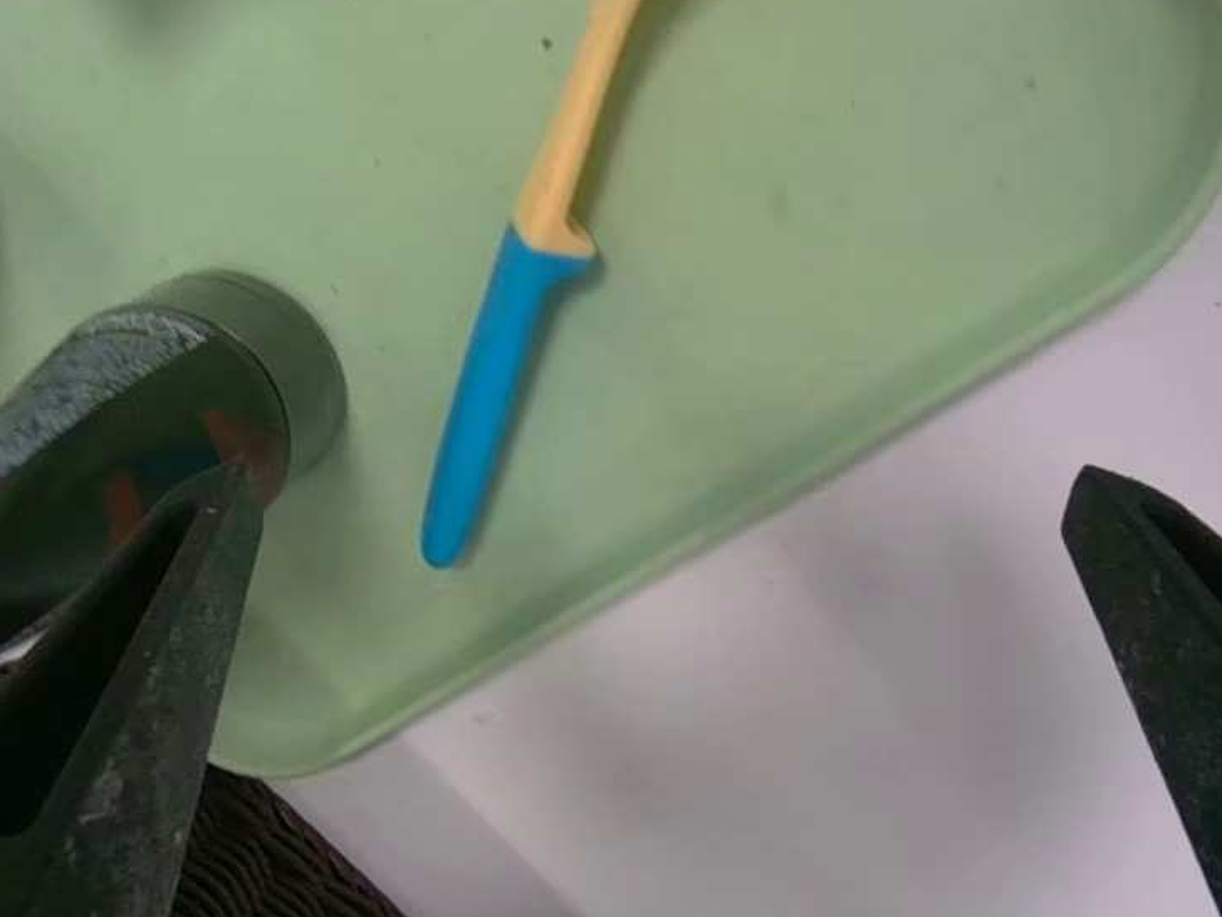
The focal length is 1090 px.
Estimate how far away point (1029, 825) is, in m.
0.241
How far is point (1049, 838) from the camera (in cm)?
24.1
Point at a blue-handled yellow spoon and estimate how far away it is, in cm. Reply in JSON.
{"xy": [544, 251], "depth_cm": 18.7}
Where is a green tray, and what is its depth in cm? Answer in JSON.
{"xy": [932, 108], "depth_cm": 17.4}
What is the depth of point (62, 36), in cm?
20.4
